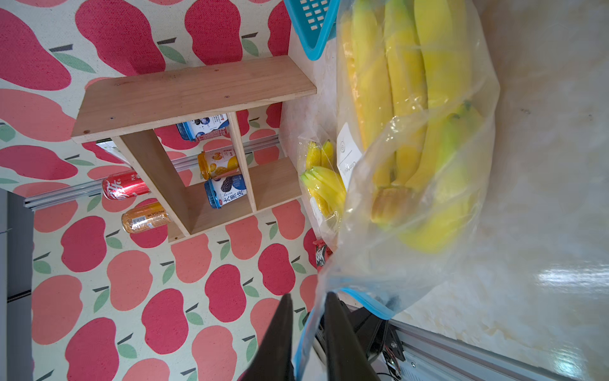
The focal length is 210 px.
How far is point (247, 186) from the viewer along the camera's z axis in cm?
67.0

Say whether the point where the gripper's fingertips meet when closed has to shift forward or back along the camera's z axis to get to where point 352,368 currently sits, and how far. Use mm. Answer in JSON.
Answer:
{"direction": "back", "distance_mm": 36}

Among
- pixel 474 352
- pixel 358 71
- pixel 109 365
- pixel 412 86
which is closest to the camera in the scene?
pixel 412 86

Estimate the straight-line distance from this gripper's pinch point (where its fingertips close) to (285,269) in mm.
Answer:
844

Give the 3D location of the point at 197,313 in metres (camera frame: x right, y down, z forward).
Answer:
(-0.393, 0.439, 0.772)

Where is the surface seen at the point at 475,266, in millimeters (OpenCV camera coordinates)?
(212, 96, 265)

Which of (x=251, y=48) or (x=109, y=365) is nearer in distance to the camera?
(x=251, y=48)

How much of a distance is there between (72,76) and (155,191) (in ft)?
1.09

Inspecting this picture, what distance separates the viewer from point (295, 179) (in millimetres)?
853

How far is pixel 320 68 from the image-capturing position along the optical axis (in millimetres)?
479

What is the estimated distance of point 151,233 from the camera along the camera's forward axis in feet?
2.73

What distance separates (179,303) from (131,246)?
0.27m

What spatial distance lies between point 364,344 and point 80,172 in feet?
3.67

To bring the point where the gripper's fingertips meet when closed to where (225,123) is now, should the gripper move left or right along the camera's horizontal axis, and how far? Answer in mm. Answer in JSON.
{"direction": "left", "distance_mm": 210}

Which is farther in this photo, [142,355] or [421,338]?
[142,355]

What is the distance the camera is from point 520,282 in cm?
22.3

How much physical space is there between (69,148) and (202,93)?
1.905 feet

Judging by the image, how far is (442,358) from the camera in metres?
0.37

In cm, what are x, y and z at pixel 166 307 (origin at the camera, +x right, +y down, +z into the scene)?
(-49.7, 41.0, 75.8)

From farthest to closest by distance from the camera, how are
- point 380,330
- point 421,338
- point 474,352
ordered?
point 380,330 > point 421,338 > point 474,352

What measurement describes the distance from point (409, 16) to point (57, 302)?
3.778 feet

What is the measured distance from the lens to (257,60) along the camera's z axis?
1.953ft

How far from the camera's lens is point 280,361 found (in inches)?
2.51

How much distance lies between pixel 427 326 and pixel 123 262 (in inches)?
38.24

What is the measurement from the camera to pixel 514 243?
0.22 metres

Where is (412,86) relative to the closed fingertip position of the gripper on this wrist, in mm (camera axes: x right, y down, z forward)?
(89, -127, 84)

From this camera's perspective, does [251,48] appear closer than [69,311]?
Yes
